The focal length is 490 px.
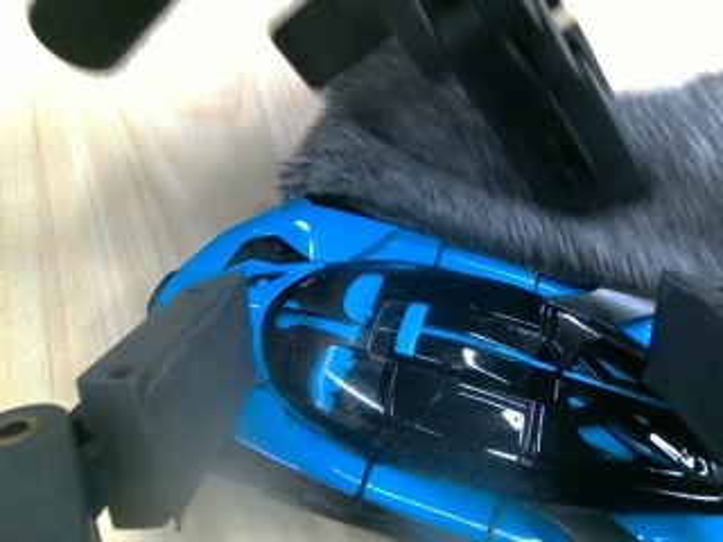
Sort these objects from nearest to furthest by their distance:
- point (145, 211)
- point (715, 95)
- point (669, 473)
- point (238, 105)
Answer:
point (669, 473) < point (715, 95) < point (145, 211) < point (238, 105)

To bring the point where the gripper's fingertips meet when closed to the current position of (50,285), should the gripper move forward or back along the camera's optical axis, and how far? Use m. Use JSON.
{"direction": "forward", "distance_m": 0.031}

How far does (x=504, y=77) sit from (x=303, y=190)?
0.066 m

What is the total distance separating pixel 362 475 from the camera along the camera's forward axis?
9.0 centimetres

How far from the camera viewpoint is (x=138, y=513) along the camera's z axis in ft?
0.217

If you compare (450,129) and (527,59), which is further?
(450,129)

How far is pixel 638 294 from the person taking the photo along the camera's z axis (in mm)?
108

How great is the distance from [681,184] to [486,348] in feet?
0.210

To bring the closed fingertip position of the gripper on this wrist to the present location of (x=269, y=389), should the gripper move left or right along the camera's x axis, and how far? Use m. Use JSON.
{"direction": "left", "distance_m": 0.037}

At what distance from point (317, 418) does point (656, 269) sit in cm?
8.5

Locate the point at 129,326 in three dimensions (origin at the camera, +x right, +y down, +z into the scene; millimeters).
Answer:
(-60, 15, 134)

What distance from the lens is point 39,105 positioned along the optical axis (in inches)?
7.25

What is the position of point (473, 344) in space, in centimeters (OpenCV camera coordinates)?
(2.1, 1.4, 9.1)

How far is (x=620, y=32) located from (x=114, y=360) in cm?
24.6

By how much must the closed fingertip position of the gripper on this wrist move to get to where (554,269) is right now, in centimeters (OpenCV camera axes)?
(2.9, -0.7, 0.6)

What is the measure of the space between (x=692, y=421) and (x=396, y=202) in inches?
3.15

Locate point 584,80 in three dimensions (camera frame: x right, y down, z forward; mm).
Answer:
(45, -39, 95)

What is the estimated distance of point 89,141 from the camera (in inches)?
6.84

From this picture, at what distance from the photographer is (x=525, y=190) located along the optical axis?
0.117 meters

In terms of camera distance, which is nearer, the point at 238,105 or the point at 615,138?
the point at 615,138

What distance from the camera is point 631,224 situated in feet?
0.370

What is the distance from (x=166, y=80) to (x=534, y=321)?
167 mm

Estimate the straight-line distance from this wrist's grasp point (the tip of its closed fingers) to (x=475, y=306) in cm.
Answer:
1.2

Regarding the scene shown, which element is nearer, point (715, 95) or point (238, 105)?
point (715, 95)

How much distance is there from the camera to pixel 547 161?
0.108 metres

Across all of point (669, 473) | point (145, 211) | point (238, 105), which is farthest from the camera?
point (238, 105)

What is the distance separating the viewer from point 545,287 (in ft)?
0.361
